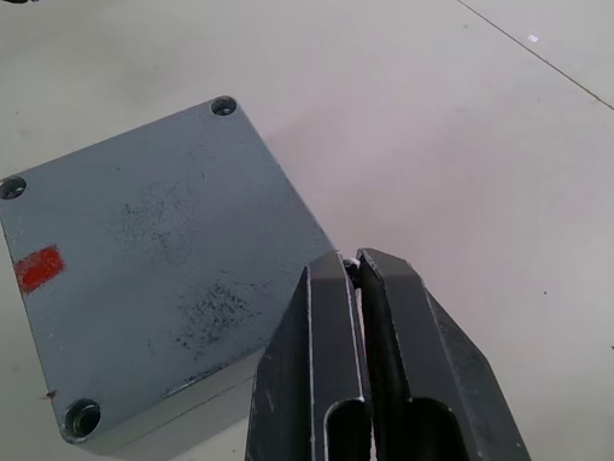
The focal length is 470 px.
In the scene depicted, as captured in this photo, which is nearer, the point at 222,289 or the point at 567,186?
the point at 222,289

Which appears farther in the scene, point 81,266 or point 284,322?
point 81,266

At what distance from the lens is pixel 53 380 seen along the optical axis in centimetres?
10.4

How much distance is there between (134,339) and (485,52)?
231mm

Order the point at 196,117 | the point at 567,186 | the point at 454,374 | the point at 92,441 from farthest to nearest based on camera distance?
1. the point at 567,186
2. the point at 196,117
3. the point at 92,441
4. the point at 454,374

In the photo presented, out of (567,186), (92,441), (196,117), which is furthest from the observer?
(567,186)

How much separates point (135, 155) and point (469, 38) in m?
0.203

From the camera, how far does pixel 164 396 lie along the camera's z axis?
104 millimetres

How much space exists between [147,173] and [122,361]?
54 mm

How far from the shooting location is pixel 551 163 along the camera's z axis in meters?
0.209

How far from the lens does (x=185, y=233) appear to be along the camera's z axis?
0.125m

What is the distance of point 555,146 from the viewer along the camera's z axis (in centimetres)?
21.4

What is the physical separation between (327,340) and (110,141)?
10.5cm

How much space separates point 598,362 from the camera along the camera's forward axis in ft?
0.520

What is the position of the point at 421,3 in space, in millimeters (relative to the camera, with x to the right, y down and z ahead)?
(68, -134, 278)

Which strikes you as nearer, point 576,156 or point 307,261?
point 307,261

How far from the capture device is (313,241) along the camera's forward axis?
0.122 metres

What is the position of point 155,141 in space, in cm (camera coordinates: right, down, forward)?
(-4.5, -2.6, 14.1)

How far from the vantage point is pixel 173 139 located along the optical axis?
0.142 metres

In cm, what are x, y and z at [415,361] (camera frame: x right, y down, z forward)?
(1.4, 1.8, 6.2)

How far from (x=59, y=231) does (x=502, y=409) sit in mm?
113

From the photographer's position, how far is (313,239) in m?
0.122
